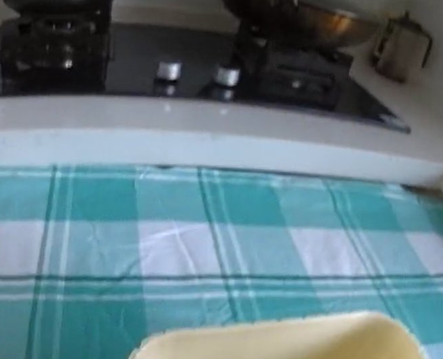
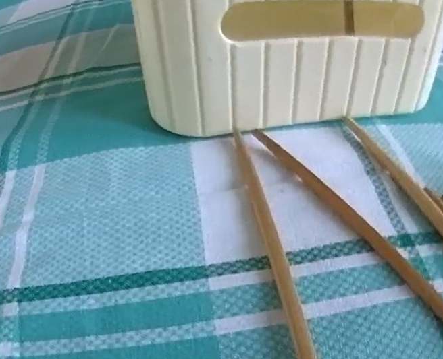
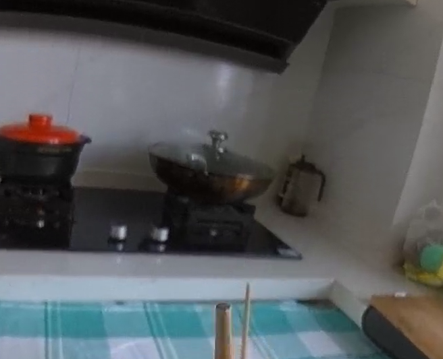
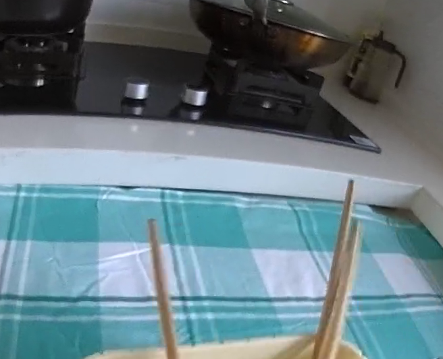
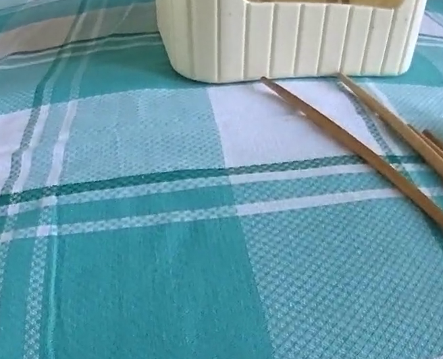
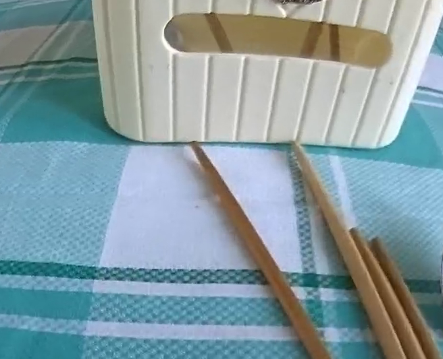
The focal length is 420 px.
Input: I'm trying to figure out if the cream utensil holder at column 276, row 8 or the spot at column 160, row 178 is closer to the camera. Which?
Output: The cream utensil holder at column 276, row 8.
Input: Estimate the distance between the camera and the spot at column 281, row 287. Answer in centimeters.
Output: 14.1 cm.
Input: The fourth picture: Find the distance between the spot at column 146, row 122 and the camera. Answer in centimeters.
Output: 55.9 cm.
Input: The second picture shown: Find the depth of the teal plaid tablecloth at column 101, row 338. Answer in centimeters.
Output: 12.7 cm.
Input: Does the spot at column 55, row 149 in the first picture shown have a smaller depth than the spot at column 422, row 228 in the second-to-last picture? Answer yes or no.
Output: No.
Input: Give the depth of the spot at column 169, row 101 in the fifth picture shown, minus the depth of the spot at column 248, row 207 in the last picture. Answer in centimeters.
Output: 4.6 cm.
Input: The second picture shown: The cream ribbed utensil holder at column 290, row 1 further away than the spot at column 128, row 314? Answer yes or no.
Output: Yes.
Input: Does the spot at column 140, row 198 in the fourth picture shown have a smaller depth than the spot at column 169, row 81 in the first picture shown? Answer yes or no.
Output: Yes.
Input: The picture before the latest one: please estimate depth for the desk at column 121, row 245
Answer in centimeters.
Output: 14.6 cm.
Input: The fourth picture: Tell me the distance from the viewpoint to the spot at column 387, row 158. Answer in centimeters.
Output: 69.8 cm.
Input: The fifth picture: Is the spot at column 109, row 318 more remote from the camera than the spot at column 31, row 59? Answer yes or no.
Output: No.
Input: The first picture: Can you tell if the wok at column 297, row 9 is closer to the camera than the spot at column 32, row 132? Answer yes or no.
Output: No.
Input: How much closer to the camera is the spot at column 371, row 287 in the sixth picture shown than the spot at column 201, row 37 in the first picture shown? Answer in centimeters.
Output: 73.5 cm.
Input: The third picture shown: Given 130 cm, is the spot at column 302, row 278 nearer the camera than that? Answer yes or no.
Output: Yes.
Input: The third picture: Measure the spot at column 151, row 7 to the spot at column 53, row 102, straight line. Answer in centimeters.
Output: 37.7 cm.
